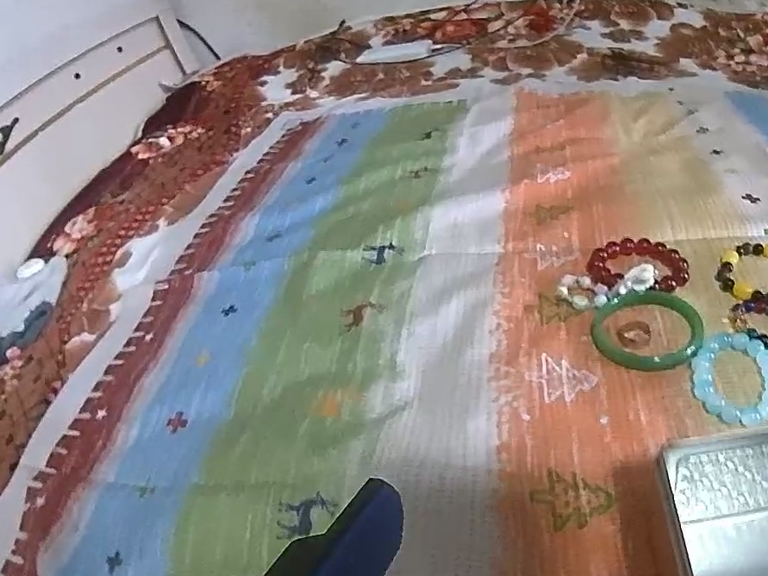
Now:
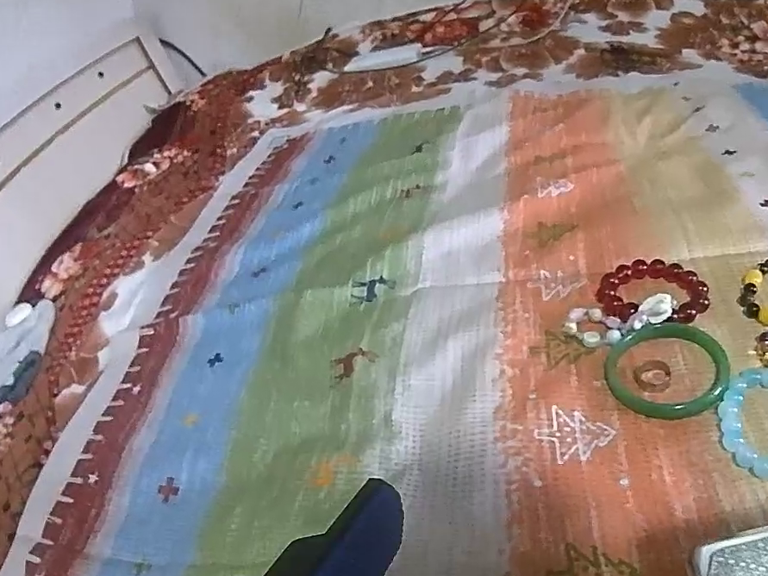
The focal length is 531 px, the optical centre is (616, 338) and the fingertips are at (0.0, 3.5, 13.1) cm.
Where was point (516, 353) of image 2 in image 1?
[512, 310]
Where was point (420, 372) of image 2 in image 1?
[424, 322]
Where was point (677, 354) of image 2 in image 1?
[656, 318]
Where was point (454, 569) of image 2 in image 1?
[445, 485]
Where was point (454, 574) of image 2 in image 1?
[445, 490]
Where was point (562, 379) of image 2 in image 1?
[552, 333]
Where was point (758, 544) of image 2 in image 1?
[718, 457]
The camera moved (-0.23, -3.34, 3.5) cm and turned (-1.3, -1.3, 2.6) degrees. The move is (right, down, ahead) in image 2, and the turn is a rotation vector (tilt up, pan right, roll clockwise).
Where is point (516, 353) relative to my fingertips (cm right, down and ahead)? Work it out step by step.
In image 1: (512, 310)
Lens distortion: small
Corrected for the turn = (512, 310) rotated by (1.3, 1.3, -2.6) degrees = (523, 303)
Parallax in y = 303 - 353 = -50 px
Pixels from centre = 303 - 338 = -35 px
Depth = (focal length · move down - pixels from centre · move ahead) / parallax = (531 · (-3.34) - (-35) · 3.5) / (-50) = (-1773.54 - (-122.5)) / (-50) = -1651.04 / (-50) = 33.0 cm
Right of the camera = (x - centre x) · depth / focal length = (516 - 616) · 33.0 / 531 = -6.2 cm
Down from the camera = (y - centre y) · depth / focal length = (353 - 338) · 33.0 / 531 = 0.9 cm
From the fingertips = (right, down, depth) - fingertips = (-6.2, 0.9, 33.0) - (0.0, 3.5, 13.1) = (-6.2, -2.6, 19.9) cm
Between the fingers? no
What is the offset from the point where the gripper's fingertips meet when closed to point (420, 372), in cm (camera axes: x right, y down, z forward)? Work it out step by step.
In image 1: (424, 322)
Lens distortion: small
Corrected for the turn = (424, 322) rotated by (1.3, 1.3, -2.6) degrees = (437, 319)
Parallax in y = 319 - 372 = -53 px
Pixels from centre = 319 - 338 = -19 px
Depth = (focal length · move down - pixels from centre · move ahead) / parallax = (531 · (-3.34) - (-19) · 3.5) / (-53) = (-1773.54 - (-66.5)) / (-53) = -1707.04 / (-53) = 32.2 cm
Right of the camera ≈ -12.5 cm
Down from the camera ≈ 2.2 cm
From the fingertips = (right, down, depth) - fingertips = (-12.5, 2.2, 32.2) - (0.0, 3.5, 13.1) = (-12.5, -1.3, 19.1) cm
Between the fingers? no
